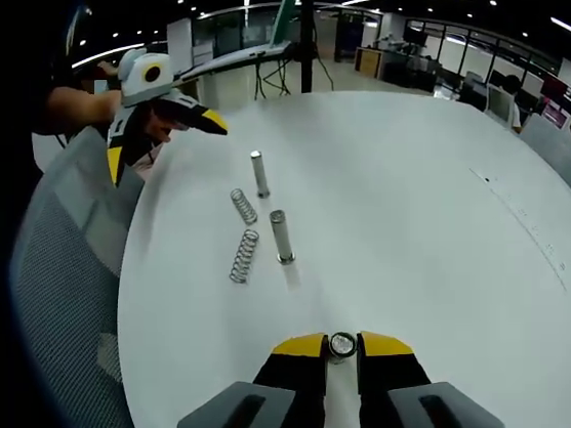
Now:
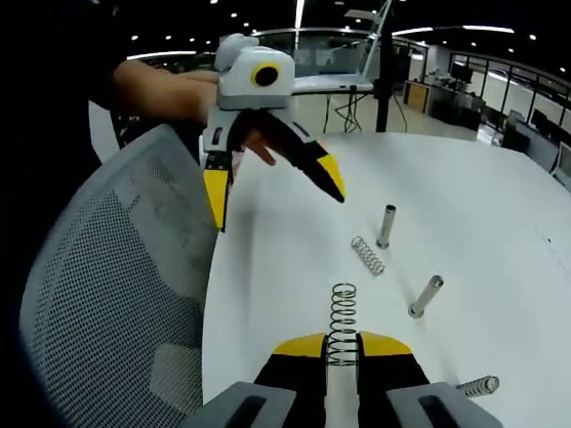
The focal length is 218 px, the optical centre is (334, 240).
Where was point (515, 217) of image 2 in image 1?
[443, 158]
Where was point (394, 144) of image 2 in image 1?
[313, 102]
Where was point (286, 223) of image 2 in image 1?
[185, 189]
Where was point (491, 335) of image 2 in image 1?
[390, 280]
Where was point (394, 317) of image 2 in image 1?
[263, 262]
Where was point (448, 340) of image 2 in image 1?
[326, 285]
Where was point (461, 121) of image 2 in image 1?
[416, 83]
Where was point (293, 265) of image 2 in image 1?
[183, 224]
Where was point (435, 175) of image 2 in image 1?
[348, 124]
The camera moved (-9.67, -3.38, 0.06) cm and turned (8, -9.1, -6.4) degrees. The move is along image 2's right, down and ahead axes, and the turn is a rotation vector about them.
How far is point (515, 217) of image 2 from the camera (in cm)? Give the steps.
Same point in image 1: (443, 158)
Lens distortion: too large to triangulate
Depth by eye ≈ 33.0 cm
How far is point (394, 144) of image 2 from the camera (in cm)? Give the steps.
Same point in image 1: (313, 102)
Lens distortion: too large to triangulate
Depth by eye ≈ 52.6 cm
